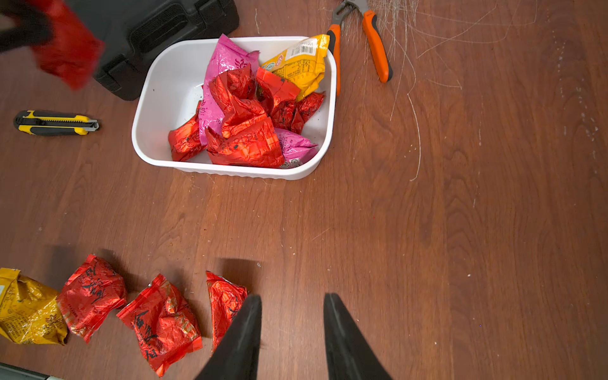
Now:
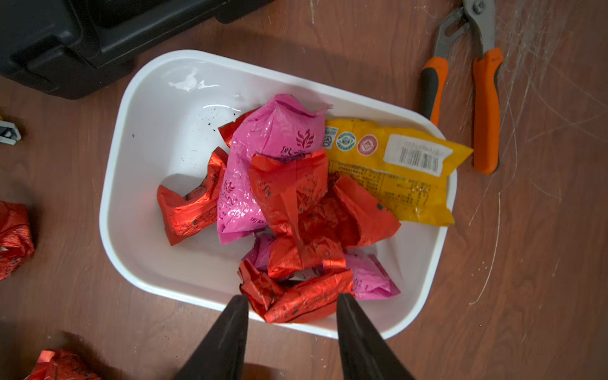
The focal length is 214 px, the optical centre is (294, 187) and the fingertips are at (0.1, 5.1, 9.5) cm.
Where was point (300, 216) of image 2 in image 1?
[236, 94]
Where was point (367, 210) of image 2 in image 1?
[275, 83]
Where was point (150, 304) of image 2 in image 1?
[162, 220]
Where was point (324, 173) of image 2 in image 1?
[247, 68]
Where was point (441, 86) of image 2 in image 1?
[338, 38]
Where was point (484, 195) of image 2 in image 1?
[395, 98]
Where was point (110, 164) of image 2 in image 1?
[140, 104]
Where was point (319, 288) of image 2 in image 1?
[249, 129]
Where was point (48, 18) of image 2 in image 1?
[119, 47]
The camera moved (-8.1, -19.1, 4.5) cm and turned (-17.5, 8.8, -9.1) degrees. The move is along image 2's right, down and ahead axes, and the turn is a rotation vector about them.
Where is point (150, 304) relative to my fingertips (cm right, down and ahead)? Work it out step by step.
In image 1: (162, 220)
Lens distortion: small
Corrected for the turn = (162, 220) rotated by (17.5, -8.8, 9.1) degrees = (110, 127)
Shift in y = 127 − 304 = -177 px
Pixels from centre = 127 − 187 = -60 px
Depth = (focal length × move down − pixels from centre × move ahead) / shift = (214 × (-19.1) − (-60) × 4.5) / (-177) = (-4087.4 − (-270)) / (-177) = -3817.4 / (-177) = 21.6 cm
Right of the camera ≈ -14.5 cm
Down from the camera ≈ 11.2 cm
Offset = (right, down, depth) − fingertips = (-14.5, 11.2, 21.6) − (0.1, 5.1, 9.5) = (-14.6, 6.1, 12.1) cm
Between the fingers? no
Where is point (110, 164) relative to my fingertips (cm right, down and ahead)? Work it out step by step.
In image 1: (140, 104)
Lens distortion: small
Corrected for the turn = (140, 104) rotated by (17.5, -8.8, 9.1) degrees = (64, -46)
Shift in y = -46 − 164 = -210 px
Pixels from centre = -46 − 187 = -233 px
Depth = (focal length × move down − pixels from centre × move ahead) / shift = (214 × (-19.1) − (-233) × 4.5) / (-210) = (-4087.4 − (-1048.5)) / (-210) = -3038.9 / (-210) = 14.5 cm
Right of the camera ≈ -12.5 cm
Down from the camera ≈ -1.4 cm
Offset = (right, down, depth) − fingertips = (-12.5, -1.4, 14.5) − (0.1, 5.1, 9.5) = (-12.6, -6.5, 5.0) cm
Between the fingers? no
